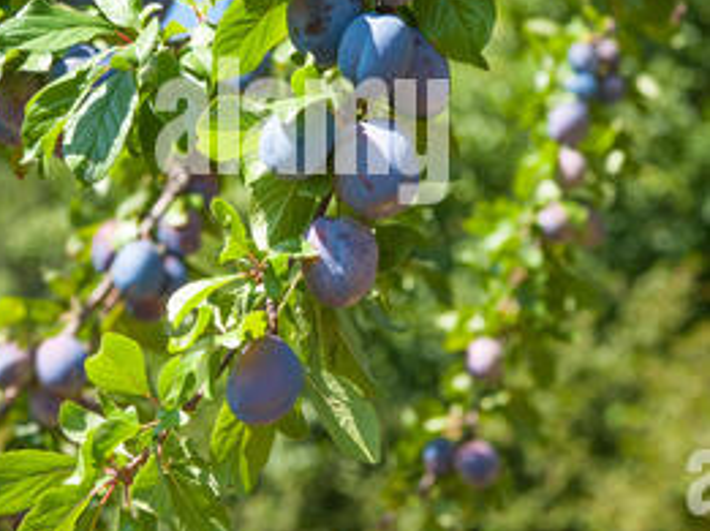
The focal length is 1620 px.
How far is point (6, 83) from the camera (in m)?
0.750
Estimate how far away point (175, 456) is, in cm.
63.6
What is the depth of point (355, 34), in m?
0.629
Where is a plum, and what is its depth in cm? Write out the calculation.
Location: (376, 170)
Endpoints: (365, 123), (384, 216)
Size in pixels = √((384 − 365)² + (216 − 123)²) = 95 px
True size ≈ 3.6 cm
Depth = focal length × true size / size in pixels = 1620 × 3.6 / 95 = 61.4 cm
